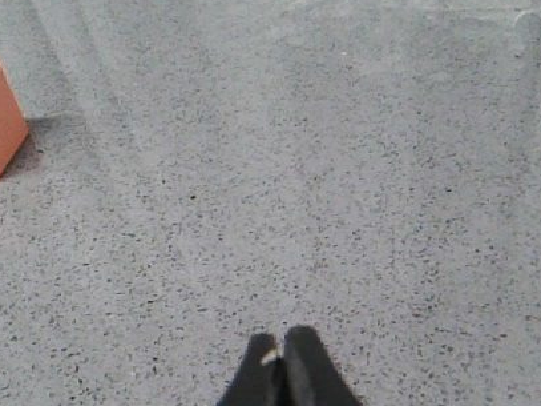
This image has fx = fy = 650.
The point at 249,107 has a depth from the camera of 18.3 in.
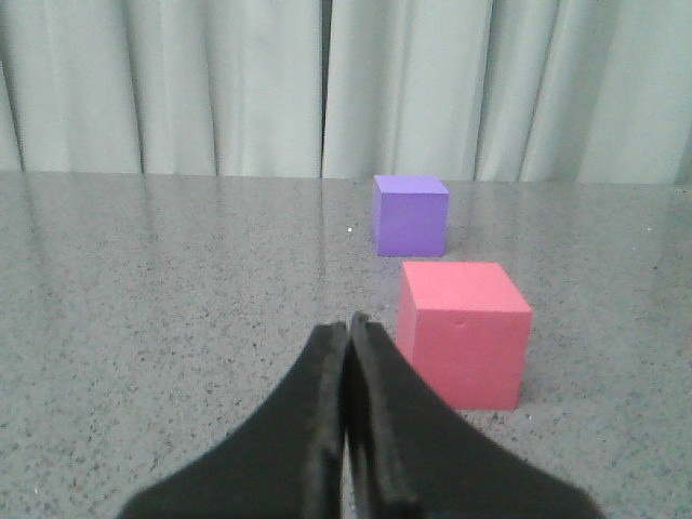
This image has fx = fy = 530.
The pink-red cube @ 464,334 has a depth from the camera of 10.6 in.
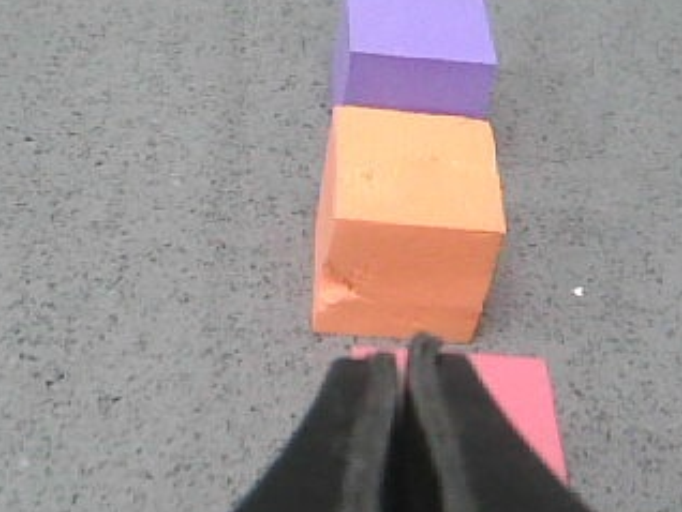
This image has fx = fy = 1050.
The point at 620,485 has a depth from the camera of 14.2 in.
